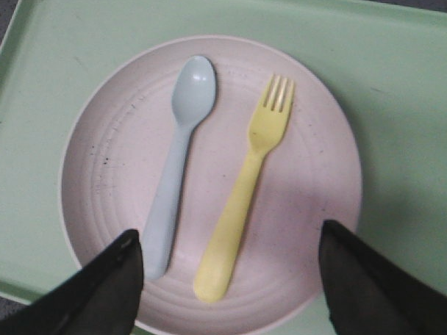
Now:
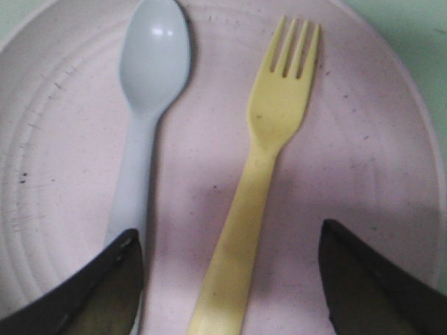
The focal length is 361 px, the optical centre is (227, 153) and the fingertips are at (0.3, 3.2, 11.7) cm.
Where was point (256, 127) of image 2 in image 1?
[252, 139]
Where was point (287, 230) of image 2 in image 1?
[268, 207]
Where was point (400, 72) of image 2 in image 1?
[339, 111]
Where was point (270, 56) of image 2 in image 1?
[264, 97]
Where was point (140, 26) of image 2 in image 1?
[187, 74]
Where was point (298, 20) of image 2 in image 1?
[281, 77]
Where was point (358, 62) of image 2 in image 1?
[317, 104]
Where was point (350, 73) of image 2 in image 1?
[312, 111]
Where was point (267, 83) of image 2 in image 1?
[261, 113]
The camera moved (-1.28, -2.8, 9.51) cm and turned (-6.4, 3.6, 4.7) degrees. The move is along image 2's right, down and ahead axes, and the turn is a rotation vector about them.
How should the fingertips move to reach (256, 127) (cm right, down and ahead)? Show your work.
Same point in image 1: (252, 139)
Lens distortion: small
With the camera's turn undone = (252, 139) rotated by (6.4, -3.6, -4.7) degrees = (227, 97)
Shift in y = 97 - 127 = -30 px
Pixels from centre = 97 - 153 = -56 px
Depth = (focal length × move down - pixels from centre × move ahead) / shift = (361 × (-2.8) - (-56) × 9.51) / (-30) = (-1010.8 - (-532.56)) / (-30) = -478.24 / (-30) = 15.9 cm
Right of the camera = (x - centre x) × depth / focal length = (256 - 227) × 15.9 / 361 = 1.3 cm
Down from the camera = (y - centre y) × depth / focal length = (127 - 153) × 15.9 / 361 = -1.1 cm
Offset = (right, down, depth) - fingertips = (1.3, -1.1, 15.9) - (0.3, 3.2, 11.7) = (1.0, -4.3, 4.2) cm
Between the fingers? no
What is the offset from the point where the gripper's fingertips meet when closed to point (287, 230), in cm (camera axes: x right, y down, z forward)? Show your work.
Same point in image 1: (268, 207)
Lens distortion: small
With the camera's turn undone = (268, 207) rotated by (6.4, -3.6, -4.7) degrees = (247, 164)
Shift in y = 164 - 230 = -66 px
Pixels from centre = 164 - 153 = 11 px
Depth = (focal length × move down - pixels from centre × move ahead) / shift = (361 × (-2.8) - 11 × 9.51) / (-66) = (-1010.8 - 104.61) / (-66) = -1115.41 / (-66) = 16.9 cm
Right of the camera = (x - centre x) × depth / focal length = (287 - 227) × 16.9 / 361 = 2.8 cm
Down from the camera = (y - centre y) × depth / focal length = (230 - 153) × 16.9 / 361 = 3.6 cm
Offset = (right, down, depth) - fingertips = (2.8, 3.6, 16.9) - (0.3, 3.2, 11.7) = (2.5, 0.4, 5.2) cm
Between the fingers? no
